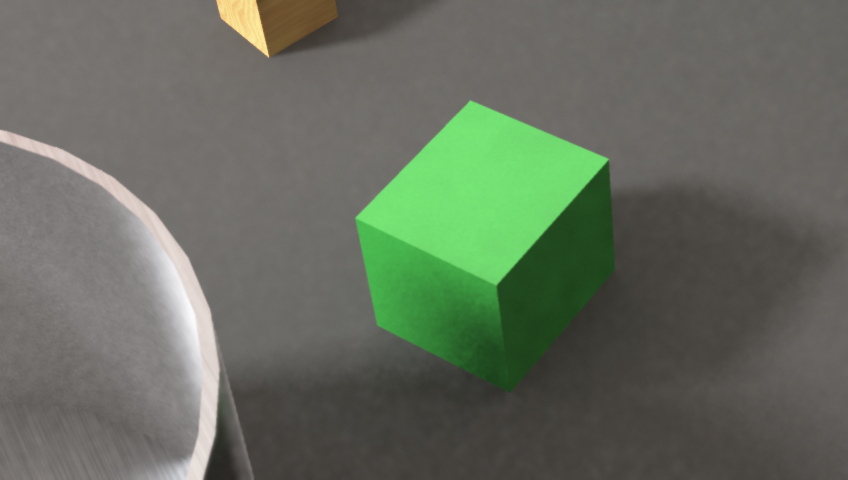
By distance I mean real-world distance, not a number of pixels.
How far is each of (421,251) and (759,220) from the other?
0.10 meters

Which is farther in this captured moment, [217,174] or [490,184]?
[217,174]

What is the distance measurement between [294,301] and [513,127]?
7.3cm

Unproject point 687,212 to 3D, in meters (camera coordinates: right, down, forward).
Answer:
(0.068, -0.007, 0.480)

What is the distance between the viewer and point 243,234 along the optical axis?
49.2cm

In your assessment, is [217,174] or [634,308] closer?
[634,308]

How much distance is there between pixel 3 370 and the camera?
0.45 metres

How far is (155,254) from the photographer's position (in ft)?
1.21

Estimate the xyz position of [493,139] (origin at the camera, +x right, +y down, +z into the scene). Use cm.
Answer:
(1.7, -2.4, 44.9)

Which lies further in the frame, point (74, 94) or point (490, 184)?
point (74, 94)

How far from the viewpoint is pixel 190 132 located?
0.52 m

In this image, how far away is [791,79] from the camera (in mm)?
509

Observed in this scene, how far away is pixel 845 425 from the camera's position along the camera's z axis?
42.8cm

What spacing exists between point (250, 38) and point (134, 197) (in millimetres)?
181

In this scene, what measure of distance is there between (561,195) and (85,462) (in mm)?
130

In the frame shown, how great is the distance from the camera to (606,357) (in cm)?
45.0

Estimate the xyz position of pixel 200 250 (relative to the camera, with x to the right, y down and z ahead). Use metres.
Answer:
(-0.059, 0.003, 0.490)

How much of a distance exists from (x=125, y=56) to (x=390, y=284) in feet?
0.47

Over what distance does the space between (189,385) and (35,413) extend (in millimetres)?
69

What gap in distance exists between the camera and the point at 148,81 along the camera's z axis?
1.768ft

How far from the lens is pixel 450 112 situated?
515mm
